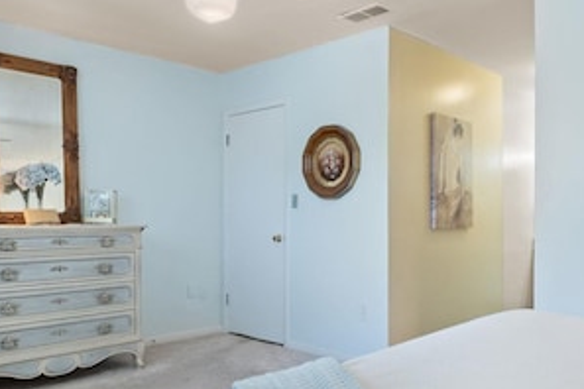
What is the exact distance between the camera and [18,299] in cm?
330

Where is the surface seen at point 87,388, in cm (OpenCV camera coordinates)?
(-128, 124, 332)

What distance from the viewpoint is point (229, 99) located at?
196 inches

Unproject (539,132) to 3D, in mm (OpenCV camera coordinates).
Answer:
(1498, -366, 3047)

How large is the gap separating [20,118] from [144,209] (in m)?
1.12

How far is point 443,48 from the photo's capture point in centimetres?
426

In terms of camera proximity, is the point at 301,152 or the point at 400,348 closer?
the point at 400,348

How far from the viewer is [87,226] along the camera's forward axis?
3.61m

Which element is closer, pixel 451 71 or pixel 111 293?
pixel 111 293

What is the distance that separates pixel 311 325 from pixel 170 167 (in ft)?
6.06

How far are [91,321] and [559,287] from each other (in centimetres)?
301

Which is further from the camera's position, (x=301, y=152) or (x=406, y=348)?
(x=301, y=152)

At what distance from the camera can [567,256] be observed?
287cm

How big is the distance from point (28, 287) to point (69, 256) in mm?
312

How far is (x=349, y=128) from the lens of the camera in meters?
4.01

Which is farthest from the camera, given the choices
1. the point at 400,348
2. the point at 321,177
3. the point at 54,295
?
the point at 321,177

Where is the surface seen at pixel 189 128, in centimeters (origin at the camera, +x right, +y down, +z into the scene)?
(-90, -58, 482)

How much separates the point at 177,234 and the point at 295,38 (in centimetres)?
196

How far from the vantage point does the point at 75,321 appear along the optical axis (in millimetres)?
3509

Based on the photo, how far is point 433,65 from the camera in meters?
4.21

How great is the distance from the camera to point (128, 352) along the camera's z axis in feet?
12.5

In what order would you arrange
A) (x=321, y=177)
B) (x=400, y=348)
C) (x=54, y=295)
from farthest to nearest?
(x=321, y=177)
(x=54, y=295)
(x=400, y=348)

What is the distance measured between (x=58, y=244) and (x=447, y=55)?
331 centimetres
